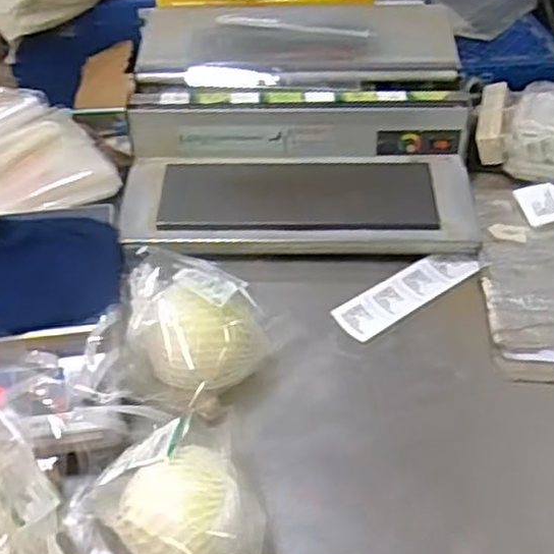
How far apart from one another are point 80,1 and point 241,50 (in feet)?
1.623

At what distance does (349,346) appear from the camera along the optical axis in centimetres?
84.6

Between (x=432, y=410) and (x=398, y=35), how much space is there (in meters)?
0.620

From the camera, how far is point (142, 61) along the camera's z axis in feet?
3.597

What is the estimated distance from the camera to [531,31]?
4.504ft

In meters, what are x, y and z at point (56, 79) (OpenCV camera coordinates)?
(-0.457, -0.408, 1.494)

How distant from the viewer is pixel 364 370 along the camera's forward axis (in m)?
0.817

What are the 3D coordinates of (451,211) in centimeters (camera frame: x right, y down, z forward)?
(23.6, -8.9, 97.0)

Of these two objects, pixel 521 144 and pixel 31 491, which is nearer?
pixel 31 491

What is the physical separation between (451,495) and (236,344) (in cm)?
26.3

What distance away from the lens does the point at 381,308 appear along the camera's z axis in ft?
2.942

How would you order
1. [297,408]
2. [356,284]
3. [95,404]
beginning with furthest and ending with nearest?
[356,284] → [297,408] → [95,404]

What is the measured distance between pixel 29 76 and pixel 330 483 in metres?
1.125

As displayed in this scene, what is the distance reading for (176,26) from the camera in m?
1.129

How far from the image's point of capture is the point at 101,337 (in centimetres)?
71.8

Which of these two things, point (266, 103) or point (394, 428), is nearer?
point (394, 428)

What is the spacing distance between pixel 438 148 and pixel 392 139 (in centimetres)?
6.6

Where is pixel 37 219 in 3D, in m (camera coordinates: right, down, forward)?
(-0.270, -0.065, 0.810)

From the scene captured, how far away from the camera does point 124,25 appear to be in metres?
1.499

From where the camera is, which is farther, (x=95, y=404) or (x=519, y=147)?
(x=519, y=147)

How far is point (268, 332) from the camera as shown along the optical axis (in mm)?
854

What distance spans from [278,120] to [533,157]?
1.220 feet

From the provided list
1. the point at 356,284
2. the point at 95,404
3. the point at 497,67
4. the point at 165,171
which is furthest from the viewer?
the point at 497,67
